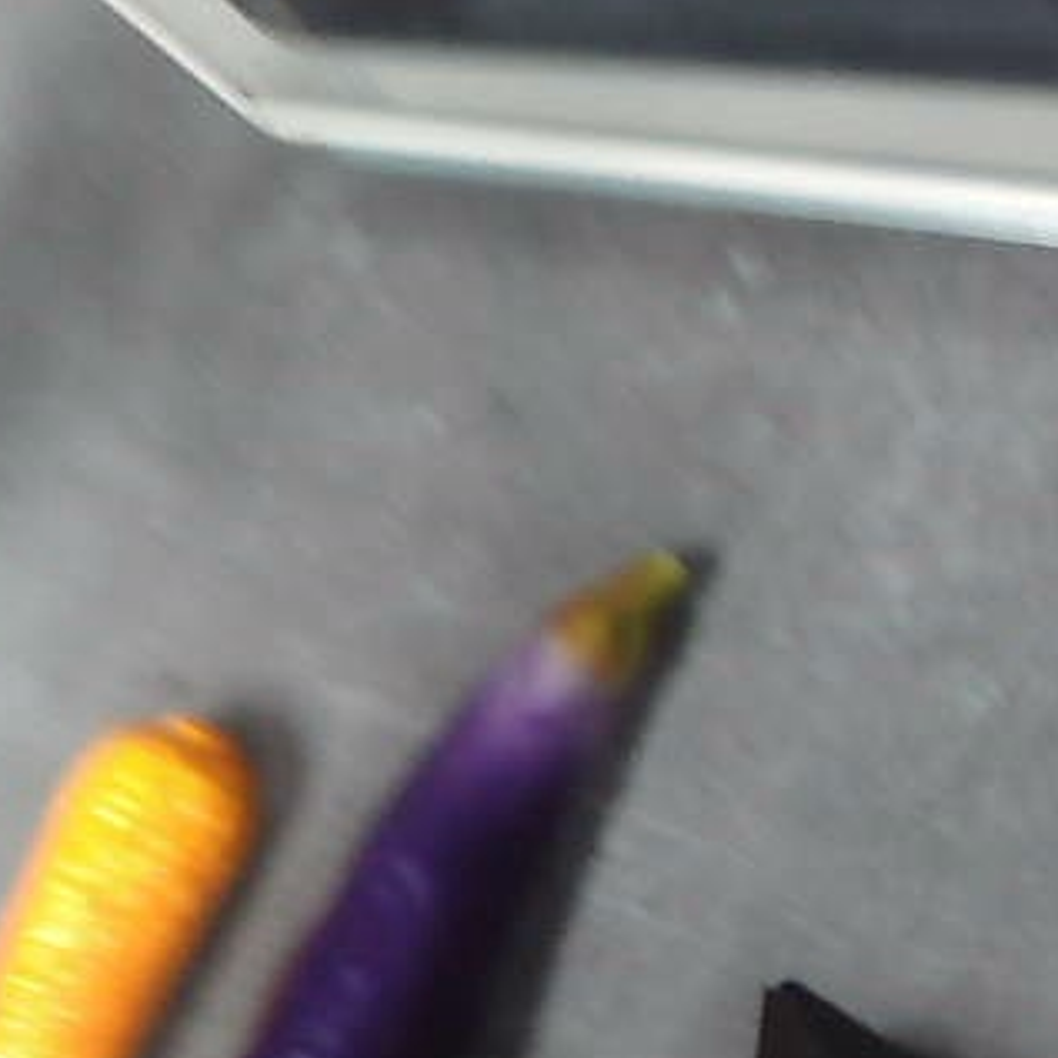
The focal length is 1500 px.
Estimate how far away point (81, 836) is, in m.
0.379
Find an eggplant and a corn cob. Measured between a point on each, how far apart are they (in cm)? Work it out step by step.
Eggplant: at (412, 919), depth ≈ 32.5 cm
Corn cob: at (98, 932), depth ≈ 37.6 cm
Gap across the image ≈ 7.7 cm
Depth gap = 37.6 - 32.5 = 5.1 cm
Straight-line distance = √(gap across the image² + depth gap²) = √(7.7² + 5.1²) = 9.2 cm
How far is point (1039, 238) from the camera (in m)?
0.313
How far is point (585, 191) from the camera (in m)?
0.392
